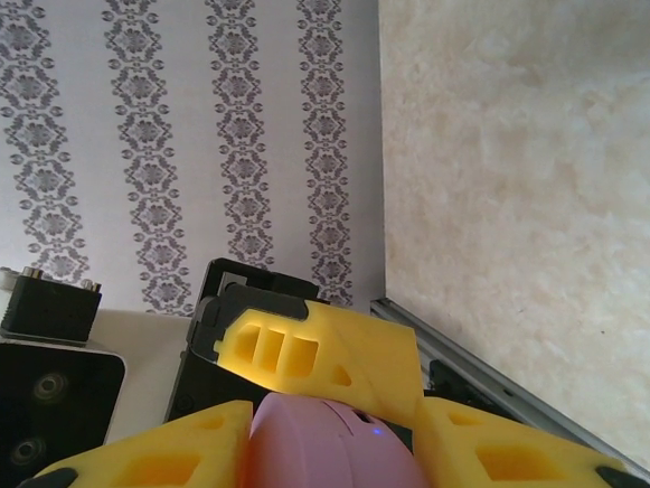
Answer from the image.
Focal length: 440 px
The range from the camera to the point at 186,124 is 65.0 centimetres.
Seen from the camera, the case at pixel 325,467 lies at a depth of 6.8 centimetres.
Of the pair the point at 160,75 and the point at 545,110, the one farther out is the point at 160,75.
The Euclidean distance from the case at pixel 325,467 to the point at 370,90 measures 71.9 centimetres.
